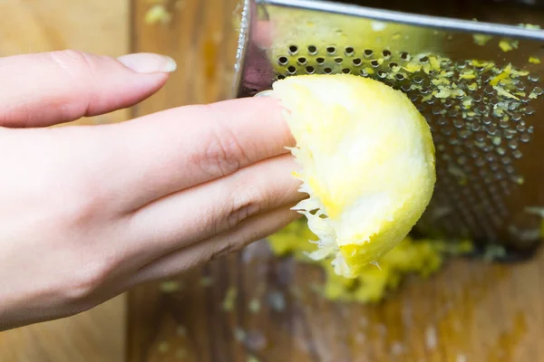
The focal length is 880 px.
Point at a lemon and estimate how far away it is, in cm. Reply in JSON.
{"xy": [356, 165], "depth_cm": 28.1}
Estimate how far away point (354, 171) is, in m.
0.281
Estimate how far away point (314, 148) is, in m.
0.282
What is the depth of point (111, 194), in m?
0.275
